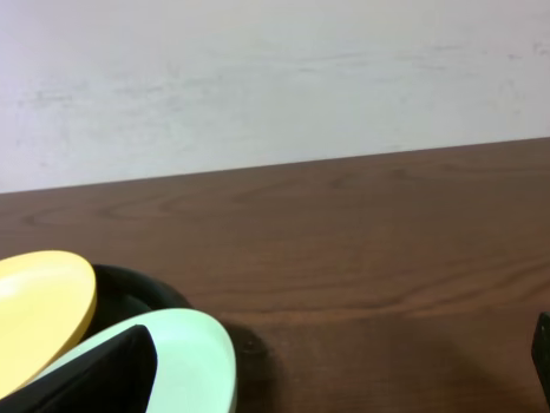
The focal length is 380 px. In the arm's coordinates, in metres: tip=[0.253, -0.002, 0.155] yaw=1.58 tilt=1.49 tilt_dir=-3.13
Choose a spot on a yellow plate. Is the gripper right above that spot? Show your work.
Yellow plate: at (25, 295)
Going straight down, the gripper lands: below the image
Offset right in the image ~ -0.318 m
Offset up in the image ~ 0.215 m
Image right, in the arm's axes = (cos(yaw), sin(yaw)) = (cos(1.58), sin(1.58)) = (-0.009, 1.000)
Image up, in the arm's axes = (-sin(yaw), cos(yaw)) = (-1.000, -0.009)
Move = offset right * image right + offset up * image up = -0.318 * (-0.009, 1.000) + 0.215 * (-1.000, -0.009) = (-0.212, -0.320) m
Target = tip + move = (0.253, -0.002) + (-0.212, -0.320) = (0.041, -0.322) m
Distance to move = sqrt((-0.212)**2 + (-0.320)**2) = 0.384 m
Lined up (within 0.02 m)? 0.384 >= 0.02, so no
